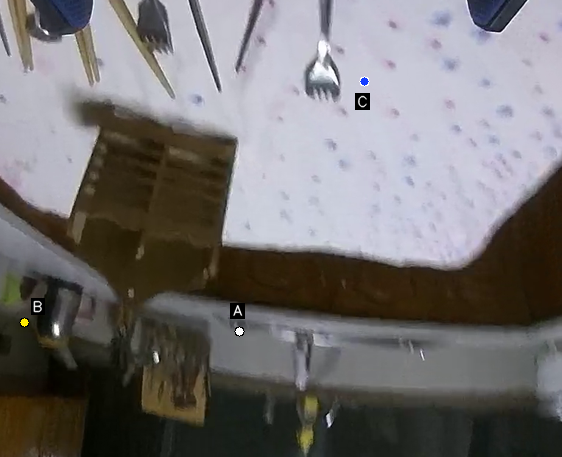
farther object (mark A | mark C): mark A
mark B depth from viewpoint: 183.0 centimetres
